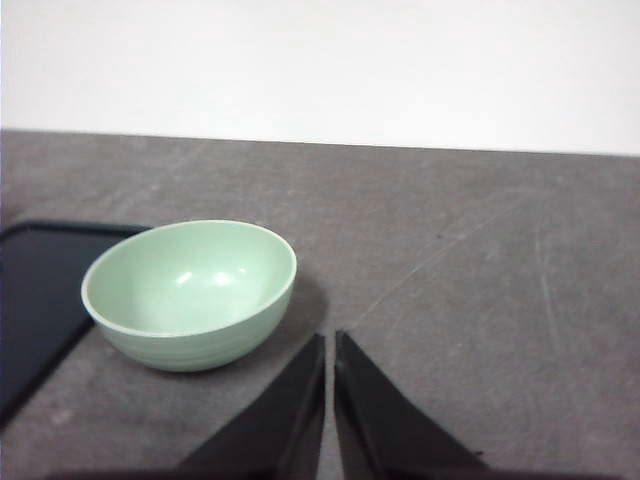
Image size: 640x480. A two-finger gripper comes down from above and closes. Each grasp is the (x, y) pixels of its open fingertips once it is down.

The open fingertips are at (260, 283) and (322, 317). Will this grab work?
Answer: No

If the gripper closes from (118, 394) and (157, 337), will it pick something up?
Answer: Yes

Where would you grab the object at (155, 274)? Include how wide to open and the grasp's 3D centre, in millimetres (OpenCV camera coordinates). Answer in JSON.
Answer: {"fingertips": [[247, 306], [330, 292]], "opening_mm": 61, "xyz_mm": [-28, 43, 324]}

